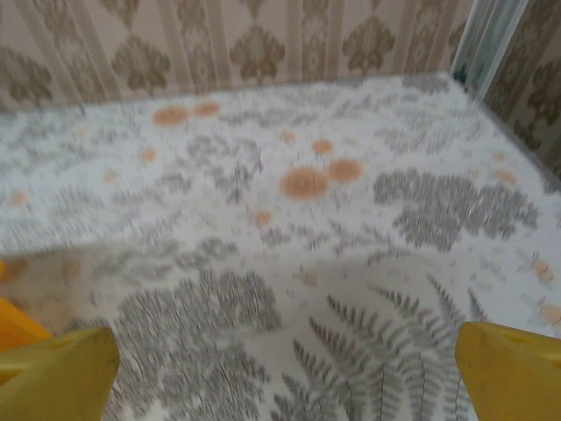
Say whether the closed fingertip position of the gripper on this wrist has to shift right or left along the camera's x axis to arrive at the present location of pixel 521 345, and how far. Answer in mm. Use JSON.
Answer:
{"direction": "right", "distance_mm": 52}

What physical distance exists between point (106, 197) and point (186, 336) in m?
0.154

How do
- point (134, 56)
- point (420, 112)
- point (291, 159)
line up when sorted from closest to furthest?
1. point (291, 159)
2. point (420, 112)
3. point (134, 56)

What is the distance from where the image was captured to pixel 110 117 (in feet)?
1.251

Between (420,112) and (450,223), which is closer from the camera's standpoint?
(450,223)

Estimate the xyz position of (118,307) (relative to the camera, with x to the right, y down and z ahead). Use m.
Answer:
(-0.111, 0.066, 0.230)

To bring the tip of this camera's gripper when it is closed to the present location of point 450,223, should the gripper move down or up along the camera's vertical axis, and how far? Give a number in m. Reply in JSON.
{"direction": "up", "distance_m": 0.025}

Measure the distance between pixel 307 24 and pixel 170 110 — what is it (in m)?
0.190

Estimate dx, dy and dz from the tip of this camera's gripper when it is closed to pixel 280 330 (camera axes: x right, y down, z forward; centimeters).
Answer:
(-0.3, 4.0, 12.4)

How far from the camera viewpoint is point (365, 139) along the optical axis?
1.130 feet

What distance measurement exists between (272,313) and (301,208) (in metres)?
0.094

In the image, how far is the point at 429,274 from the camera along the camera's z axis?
24.0 cm

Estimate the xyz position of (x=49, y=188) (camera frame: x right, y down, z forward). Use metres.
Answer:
(-0.212, -0.020, 0.308)

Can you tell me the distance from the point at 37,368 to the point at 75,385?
0.039 ft

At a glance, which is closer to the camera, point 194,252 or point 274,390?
point 274,390

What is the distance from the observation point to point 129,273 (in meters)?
0.247

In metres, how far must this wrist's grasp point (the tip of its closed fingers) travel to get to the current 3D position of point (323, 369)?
0.124

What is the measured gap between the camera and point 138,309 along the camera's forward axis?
0.749 feet

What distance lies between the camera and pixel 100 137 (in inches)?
14.04

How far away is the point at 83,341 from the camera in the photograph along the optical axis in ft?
0.265

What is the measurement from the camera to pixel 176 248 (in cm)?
26.1

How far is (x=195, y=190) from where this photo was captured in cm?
30.2

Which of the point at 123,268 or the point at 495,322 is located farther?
the point at 123,268

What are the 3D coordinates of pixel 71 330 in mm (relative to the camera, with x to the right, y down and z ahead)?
(-137, 78, 220)

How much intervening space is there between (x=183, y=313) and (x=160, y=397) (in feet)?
0.167

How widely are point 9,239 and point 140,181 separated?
110 millimetres

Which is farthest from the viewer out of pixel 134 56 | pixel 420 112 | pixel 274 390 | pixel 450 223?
pixel 134 56
